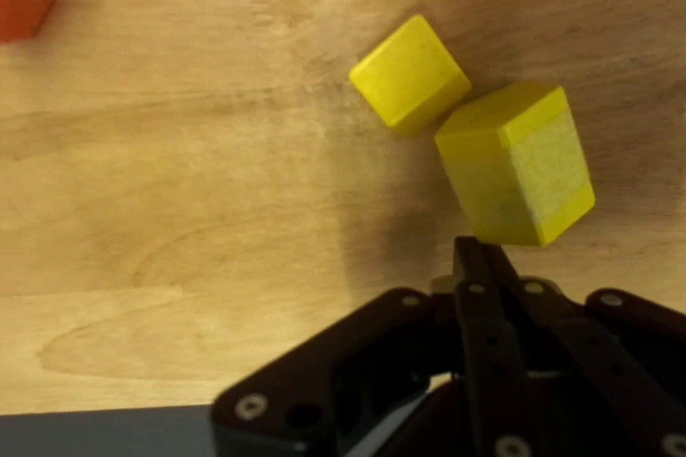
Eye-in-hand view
**If you ran np.fliplr on the photo, which side would the larger yellow block @ 547,168 appear on, right or left?**
left

**A tight bounding box around the larger yellow block @ 547,168 must grow to also include the smaller yellow block @ 406,73. Which side edge has to be pushed outward, the left or right one?**
left

